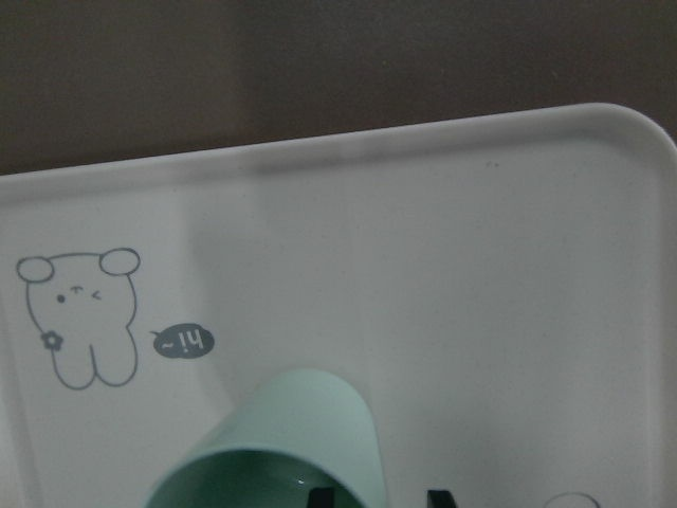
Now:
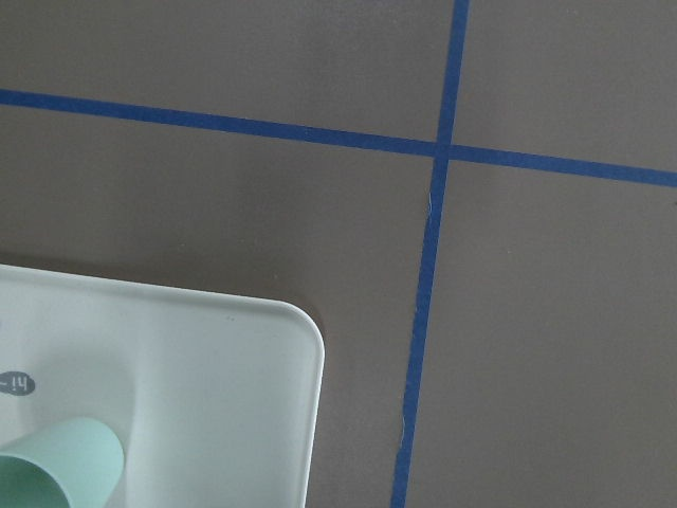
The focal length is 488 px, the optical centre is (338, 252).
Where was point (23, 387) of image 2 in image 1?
[198, 345]
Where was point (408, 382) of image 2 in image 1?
out of view
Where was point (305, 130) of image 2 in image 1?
out of view
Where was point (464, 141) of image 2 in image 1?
out of view
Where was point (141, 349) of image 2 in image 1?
[357, 247]
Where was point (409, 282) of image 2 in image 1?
out of view
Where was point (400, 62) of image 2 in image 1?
out of view
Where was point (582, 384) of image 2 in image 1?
out of view
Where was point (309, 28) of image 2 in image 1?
out of view
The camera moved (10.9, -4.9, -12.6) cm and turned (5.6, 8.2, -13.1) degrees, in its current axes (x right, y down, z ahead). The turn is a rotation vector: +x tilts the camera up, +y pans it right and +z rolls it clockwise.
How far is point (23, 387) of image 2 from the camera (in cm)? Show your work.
Same point in image 1: (198, 345)
Lens distortion: small
With the camera's turn undone = (198, 345) rotated by (-5.6, -8.2, 13.1) degrees = (90, 356)
Disparity in x = 90 - 23 = 67 px
Pixels from centre = 90 - 338 = -248 px
Depth = (focal length × move right - pixels from centre × move ahead) / disparity = (488 × 10.9 - (-248) × (-12.6)) / 67 = (5319.2 - 3124.8) / 67 = 2194.4 / 67 = 32.8 cm
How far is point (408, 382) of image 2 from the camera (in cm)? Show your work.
Same point in image 1: out of view, so can't triangulate
Depth by eye ≈ 33.2 cm
